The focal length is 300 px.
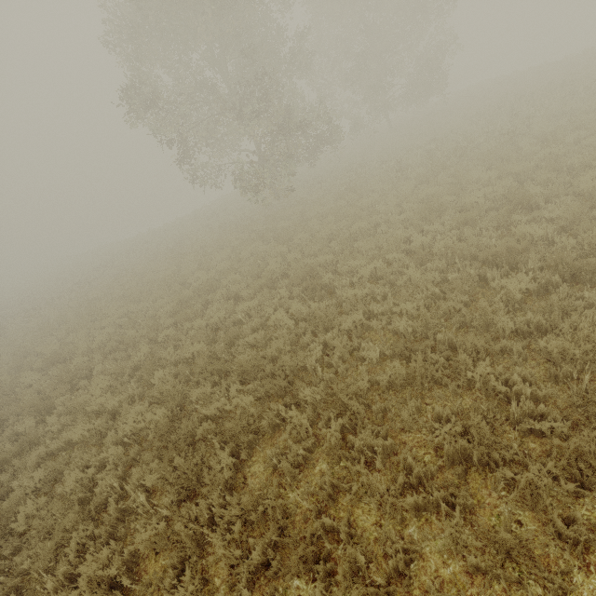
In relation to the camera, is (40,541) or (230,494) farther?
(40,541)

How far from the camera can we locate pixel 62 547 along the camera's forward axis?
4.54 m

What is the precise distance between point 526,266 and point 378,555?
18.4 ft

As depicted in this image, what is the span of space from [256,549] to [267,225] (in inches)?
534

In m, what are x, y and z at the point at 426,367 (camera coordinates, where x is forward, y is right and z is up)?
(4.45, 1.91, -1.04)

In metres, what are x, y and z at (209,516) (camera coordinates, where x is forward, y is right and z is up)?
(4.07, -1.21, -2.98)

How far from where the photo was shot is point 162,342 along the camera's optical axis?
9828 millimetres

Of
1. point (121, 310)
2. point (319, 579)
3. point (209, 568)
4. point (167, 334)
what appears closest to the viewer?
point (319, 579)

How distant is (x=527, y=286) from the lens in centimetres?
535

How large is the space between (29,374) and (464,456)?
14.2 metres

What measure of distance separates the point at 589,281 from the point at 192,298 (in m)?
11.2

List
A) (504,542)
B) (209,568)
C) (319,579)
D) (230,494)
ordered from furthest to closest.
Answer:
(230,494) → (209,568) → (319,579) → (504,542)

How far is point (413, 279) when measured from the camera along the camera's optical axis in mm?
6781

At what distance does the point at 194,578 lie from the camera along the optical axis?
12.2 ft

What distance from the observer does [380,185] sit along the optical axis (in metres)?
13.9

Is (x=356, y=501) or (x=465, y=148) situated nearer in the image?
(x=356, y=501)

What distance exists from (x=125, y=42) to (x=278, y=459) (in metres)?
22.7

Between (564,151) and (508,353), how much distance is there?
8.36 metres

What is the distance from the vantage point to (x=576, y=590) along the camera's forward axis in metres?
2.63

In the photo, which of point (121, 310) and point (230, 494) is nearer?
point (230, 494)

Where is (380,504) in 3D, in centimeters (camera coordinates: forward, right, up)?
(374, 103, -259)

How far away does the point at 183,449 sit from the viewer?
5.16m
